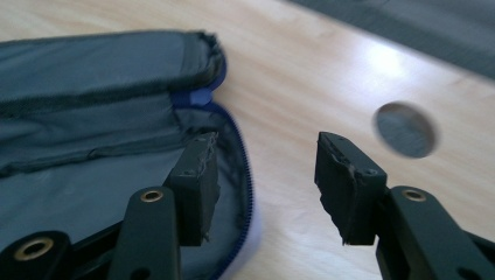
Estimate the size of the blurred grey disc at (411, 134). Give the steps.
True size ≈ 4.9 cm
Edge pixels: (377, 111), (433, 148)
Size in pixels = √((433 - 377)² + (148 - 111)²) = 67 px
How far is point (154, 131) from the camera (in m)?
0.170
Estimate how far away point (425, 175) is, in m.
0.179
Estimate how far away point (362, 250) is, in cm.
15.6
